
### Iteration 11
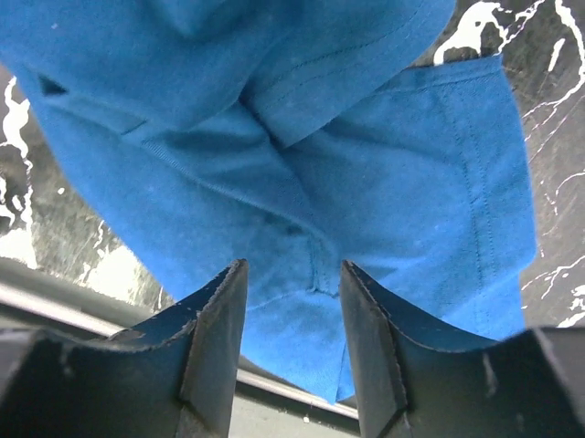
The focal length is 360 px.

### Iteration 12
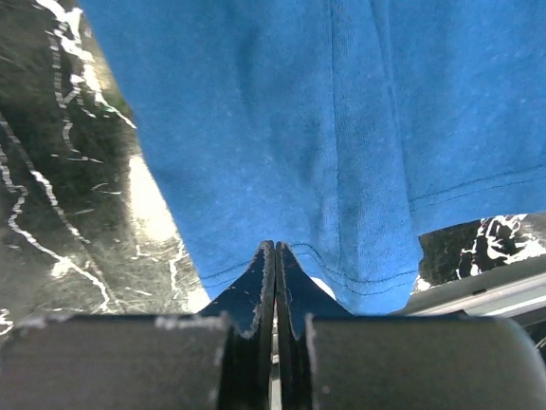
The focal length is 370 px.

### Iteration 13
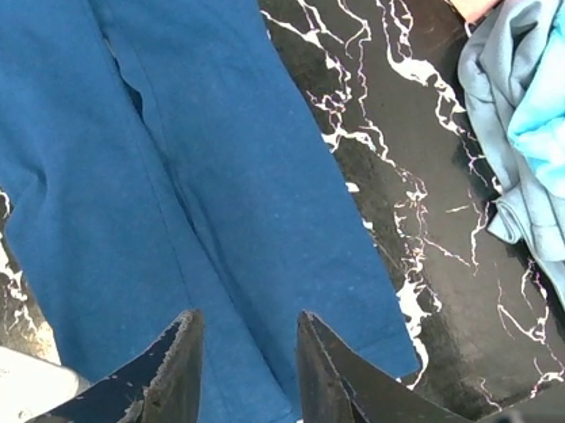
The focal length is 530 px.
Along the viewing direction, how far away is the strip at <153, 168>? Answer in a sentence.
The depth of the strip at <153, 168> is 0.320 metres.
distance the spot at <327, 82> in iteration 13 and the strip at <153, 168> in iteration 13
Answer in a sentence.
The distance of the spot at <327, 82> in iteration 13 from the strip at <153, 168> in iteration 13 is about 0.124 metres.
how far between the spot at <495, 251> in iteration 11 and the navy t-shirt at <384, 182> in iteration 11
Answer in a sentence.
The real-world distance between the spot at <495, 251> in iteration 11 and the navy t-shirt at <384, 182> in iteration 11 is approximately 0.064 metres.
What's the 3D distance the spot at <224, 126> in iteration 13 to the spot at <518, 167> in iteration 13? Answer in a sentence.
As the crow flies, the spot at <224, 126> in iteration 13 to the spot at <518, 167> in iteration 13 is 0.185 metres.
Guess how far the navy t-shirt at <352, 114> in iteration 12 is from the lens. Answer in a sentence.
From the lens, the navy t-shirt at <352, 114> in iteration 12 is about 0.157 metres away.
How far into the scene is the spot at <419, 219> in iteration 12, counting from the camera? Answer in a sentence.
The z-distance from the camera to the spot at <419, 219> in iteration 12 is 0.210 metres.
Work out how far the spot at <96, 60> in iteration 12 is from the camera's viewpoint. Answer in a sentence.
The camera sees the spot at <96, 60> in iteration 12 at a depth of 0.156 metres.
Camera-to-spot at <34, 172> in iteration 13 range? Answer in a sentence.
Along the camera's viewing axis, the spot at <34, 172> in iteration 13 is 0.313 metres out.
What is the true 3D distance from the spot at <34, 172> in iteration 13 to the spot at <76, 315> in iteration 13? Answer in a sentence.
The estimated distance from the spot at <76, 315> in iteration 13 to the spot at <34, 172> in iteration 13 is 0.090 metres.
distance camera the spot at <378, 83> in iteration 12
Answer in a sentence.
The spot at <378, 83> in iteration 12 appears at a camera distance of 0.156 metres.
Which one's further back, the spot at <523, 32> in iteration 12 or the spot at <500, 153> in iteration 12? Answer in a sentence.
From the camera's viewpoint, the farther of the spot at <523, 32> in iteration 12 and the spot at <500, 153> in iteration 12 is the spot at <500, 153> in iteration 12.
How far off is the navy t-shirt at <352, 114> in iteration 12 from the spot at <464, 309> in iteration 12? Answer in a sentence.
The distance from the spot at <464, 309> in iteration 12 to the navy t-shirt at <352, 114> in iteration 12 is 0.203 metres.
